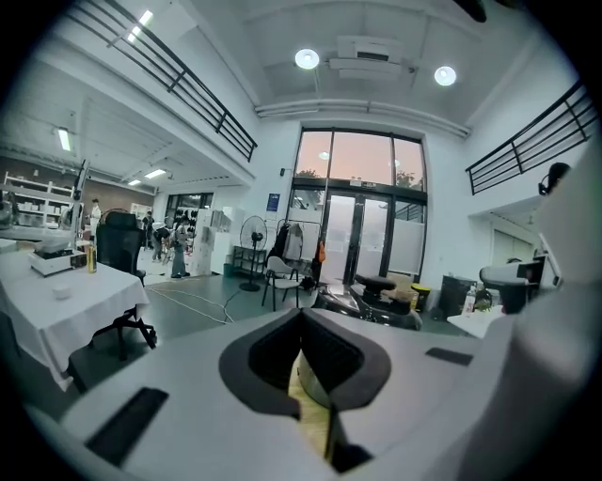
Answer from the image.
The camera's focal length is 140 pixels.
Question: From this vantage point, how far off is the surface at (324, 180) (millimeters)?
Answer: 3432 millimeters

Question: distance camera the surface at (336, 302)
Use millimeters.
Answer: 251 millimeters

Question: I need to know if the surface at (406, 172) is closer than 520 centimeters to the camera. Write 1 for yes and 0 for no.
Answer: 1

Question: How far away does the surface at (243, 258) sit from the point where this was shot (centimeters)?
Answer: 346.5 centimeters

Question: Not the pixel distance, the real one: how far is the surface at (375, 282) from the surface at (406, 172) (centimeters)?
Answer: 430.3 centimeters

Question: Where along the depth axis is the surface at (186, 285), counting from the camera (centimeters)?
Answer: 212.6 centimeters

